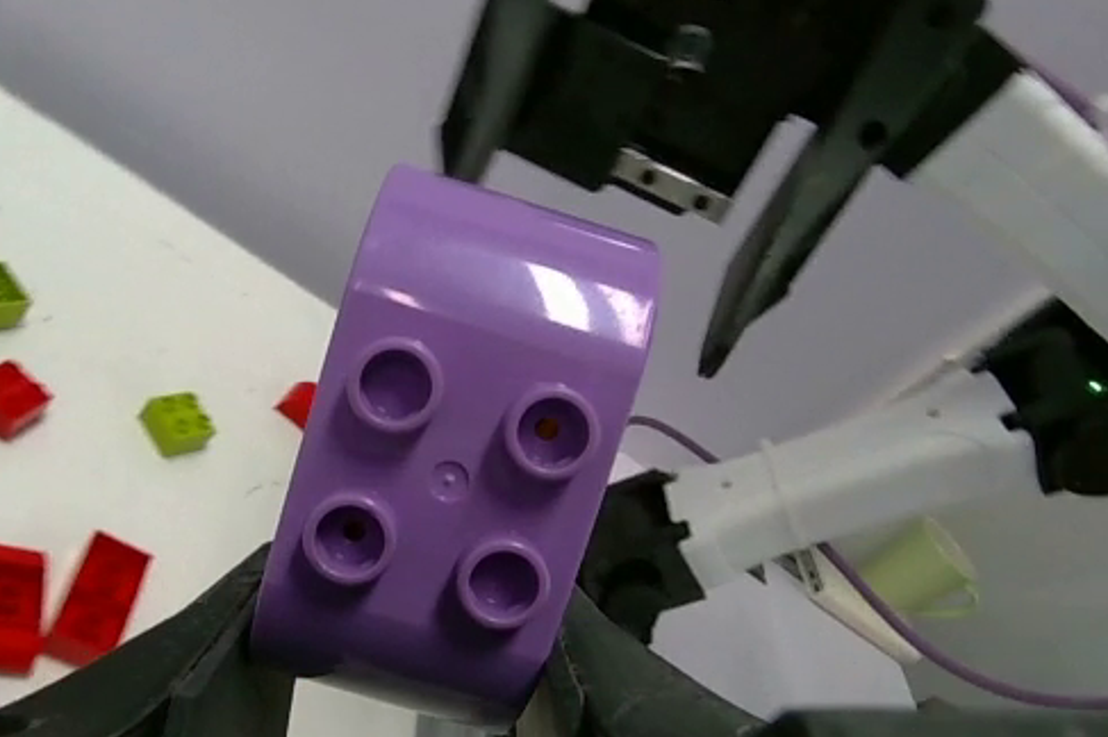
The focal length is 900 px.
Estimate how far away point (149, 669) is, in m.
0.09
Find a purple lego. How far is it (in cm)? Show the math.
Position in the image: (494, 324)
Endpoints: (384, 697), (532, 205)
Size in the image = √((532 − 384)² + (697 − 205)²) = 514 px
Actual size ≈ 5.6 cm
Distance from the camera = focal length × actual size / size in the image = 900 × 5.6 / 514 = 9.8 cm
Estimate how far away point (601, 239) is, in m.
0.10
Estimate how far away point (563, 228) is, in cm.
9.7
